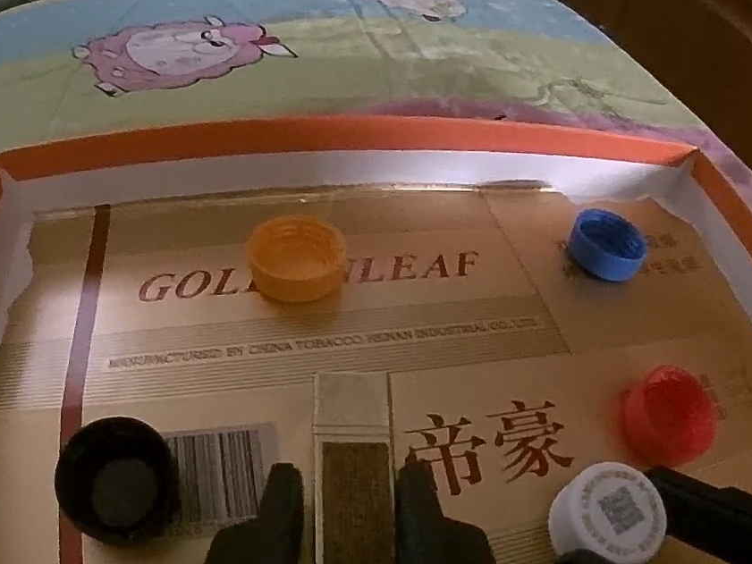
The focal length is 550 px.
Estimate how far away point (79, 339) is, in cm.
15.1
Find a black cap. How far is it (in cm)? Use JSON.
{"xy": [117, 480], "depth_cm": 12.2}
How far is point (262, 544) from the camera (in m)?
0.092
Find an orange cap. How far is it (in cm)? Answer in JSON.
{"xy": [296, 256], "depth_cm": 16.7}
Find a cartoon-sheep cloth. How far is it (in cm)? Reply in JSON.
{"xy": [182, 54], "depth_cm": 27.5}
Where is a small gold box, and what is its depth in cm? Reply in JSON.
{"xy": [354, 492], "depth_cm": 11.3}
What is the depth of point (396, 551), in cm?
10.6
